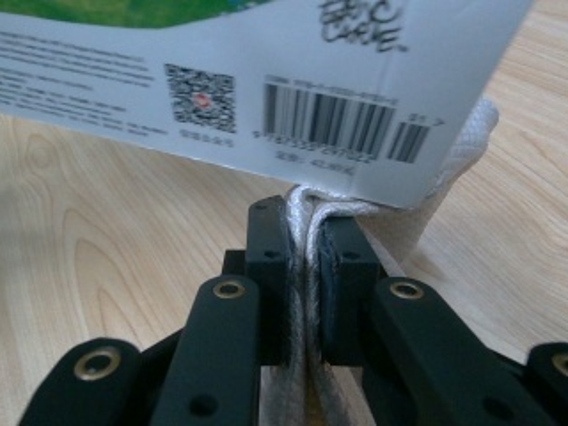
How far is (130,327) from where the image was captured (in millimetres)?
177

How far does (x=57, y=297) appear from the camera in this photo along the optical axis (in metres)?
0.192

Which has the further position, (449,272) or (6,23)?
(449,272)

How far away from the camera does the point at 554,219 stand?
180mm

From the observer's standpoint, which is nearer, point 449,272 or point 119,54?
point 119,54

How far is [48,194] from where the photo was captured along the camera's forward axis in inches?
9.43

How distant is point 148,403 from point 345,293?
0.041 m

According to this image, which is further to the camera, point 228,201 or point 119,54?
point 228,201

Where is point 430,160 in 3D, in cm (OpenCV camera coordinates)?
(2.9, -1.1, 7.9)

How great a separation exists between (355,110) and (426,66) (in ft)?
0.047

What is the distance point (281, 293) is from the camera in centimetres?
7.8

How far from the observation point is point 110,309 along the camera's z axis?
0.602 feet

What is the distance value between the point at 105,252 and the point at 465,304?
178mm

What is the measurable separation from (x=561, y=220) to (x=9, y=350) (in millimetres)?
264

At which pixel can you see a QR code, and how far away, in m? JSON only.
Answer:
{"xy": [201, 96], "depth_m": 0.079}

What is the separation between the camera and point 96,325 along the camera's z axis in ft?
0.589

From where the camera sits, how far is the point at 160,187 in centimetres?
22.8

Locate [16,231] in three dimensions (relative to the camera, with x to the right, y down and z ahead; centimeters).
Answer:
(-16.4, 1.1, 22.4)
